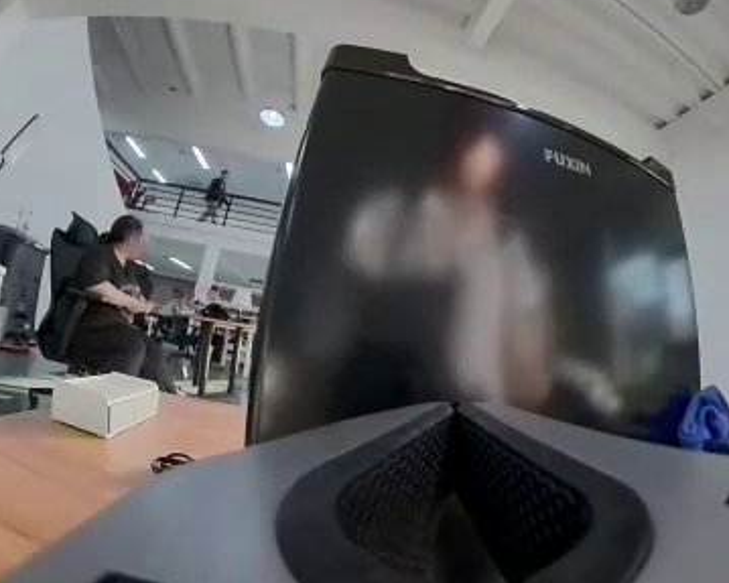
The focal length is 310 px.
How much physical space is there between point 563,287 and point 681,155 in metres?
2.882

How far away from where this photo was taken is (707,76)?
3.160 feet

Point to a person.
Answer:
(112, 291)

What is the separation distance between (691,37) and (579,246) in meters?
2.459

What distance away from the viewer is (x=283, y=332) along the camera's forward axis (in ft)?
0.571

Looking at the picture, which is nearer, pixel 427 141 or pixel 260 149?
pixel 427 141

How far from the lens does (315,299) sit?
0.582 feet

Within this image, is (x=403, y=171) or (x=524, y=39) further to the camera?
(x=524, y=39)

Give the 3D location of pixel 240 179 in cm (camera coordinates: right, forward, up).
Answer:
(-262.7, 617.0, 221.4)

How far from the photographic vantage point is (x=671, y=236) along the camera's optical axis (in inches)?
8.44

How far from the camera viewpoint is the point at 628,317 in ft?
0.626

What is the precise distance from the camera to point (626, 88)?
141.7 cm

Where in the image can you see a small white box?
(104,401)

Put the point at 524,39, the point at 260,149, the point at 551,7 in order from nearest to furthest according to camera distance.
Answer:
1. the point at 551,7
2. the point at 524,39
3. the point at 260,149

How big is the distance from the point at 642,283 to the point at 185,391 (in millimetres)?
3691

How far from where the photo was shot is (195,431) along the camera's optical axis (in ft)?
2.407

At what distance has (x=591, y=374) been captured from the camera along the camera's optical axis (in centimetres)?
18.0

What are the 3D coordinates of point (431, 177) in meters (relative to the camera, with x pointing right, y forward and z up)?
(0.042, 0.192, 0.076)

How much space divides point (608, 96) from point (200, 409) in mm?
3025
